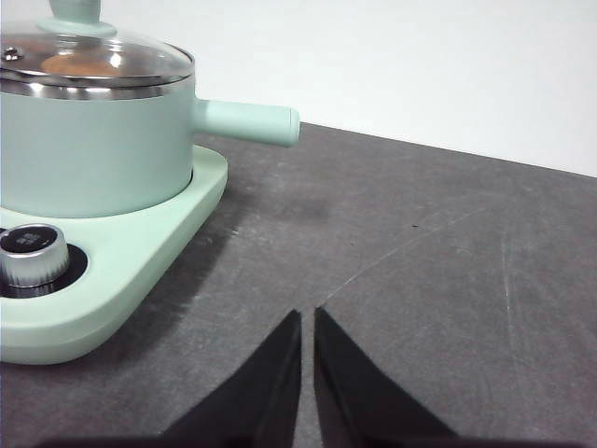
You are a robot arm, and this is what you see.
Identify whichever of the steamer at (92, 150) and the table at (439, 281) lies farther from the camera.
The table.
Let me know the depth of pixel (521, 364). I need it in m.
0.305 m.
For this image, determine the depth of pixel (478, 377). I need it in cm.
28.8 cm.
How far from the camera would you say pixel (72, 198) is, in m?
0.272 m.
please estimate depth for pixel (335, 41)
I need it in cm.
66.1 cm.
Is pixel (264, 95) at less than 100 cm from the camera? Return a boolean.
True
